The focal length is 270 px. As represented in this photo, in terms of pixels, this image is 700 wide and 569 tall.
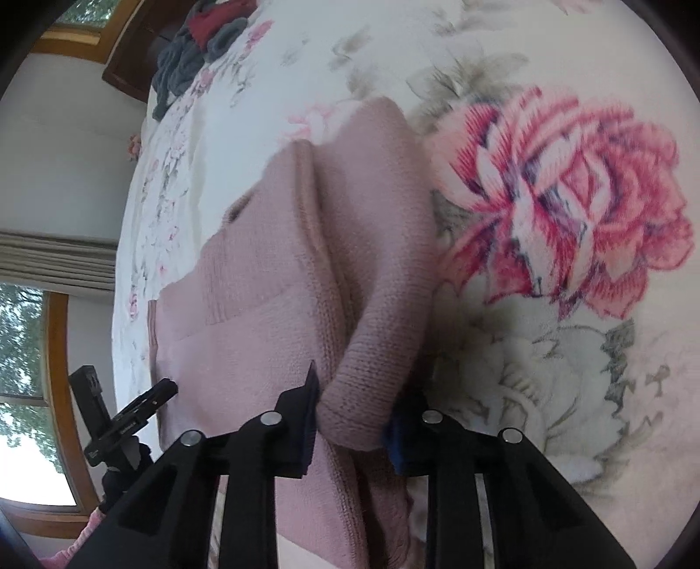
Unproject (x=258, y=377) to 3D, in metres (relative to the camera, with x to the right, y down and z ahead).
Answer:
(-0.059, 0.052, 0.160)

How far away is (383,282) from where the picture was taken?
9.8cm

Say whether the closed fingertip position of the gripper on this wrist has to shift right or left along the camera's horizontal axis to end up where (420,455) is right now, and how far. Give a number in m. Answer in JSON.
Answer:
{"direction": "right", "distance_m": 0.019}

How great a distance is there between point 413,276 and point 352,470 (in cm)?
9.1

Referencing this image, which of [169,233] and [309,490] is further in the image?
[169,233]

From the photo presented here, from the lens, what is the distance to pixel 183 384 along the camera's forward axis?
270 mm

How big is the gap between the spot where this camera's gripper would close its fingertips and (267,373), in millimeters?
57

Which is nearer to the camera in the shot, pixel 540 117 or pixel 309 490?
pixel 540 117

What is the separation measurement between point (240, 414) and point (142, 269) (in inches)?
21.55

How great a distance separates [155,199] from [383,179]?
26.13 inches

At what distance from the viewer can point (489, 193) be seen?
0.306 ft

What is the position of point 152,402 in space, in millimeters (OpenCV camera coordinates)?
(-233, 125, 234)

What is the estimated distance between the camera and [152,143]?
2.220ft

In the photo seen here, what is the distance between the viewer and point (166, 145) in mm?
533

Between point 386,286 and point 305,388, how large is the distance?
0.164 feet

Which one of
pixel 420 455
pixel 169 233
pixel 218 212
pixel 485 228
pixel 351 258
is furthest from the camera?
pixel 169 233

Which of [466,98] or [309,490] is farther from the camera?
[309,490]

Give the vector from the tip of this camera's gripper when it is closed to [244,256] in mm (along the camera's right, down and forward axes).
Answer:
(-69, -63, 34)

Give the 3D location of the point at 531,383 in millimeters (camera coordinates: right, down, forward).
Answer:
(67, 32, 78)

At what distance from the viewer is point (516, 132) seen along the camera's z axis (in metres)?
0.08

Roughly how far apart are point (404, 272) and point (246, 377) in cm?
13.7

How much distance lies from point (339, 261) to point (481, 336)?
0.07 m

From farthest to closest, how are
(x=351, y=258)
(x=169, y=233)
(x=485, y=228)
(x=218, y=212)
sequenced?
(x=169, y=233)
(x=218, y=212)
(x=351, y=258)
(x=485, y=228)

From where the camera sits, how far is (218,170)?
28.9 centimetres

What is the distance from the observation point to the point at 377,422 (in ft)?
0.28

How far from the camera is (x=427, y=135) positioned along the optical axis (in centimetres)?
11.2

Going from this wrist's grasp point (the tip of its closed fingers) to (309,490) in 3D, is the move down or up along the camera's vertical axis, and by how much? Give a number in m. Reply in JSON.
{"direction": "down", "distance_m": 0.078}
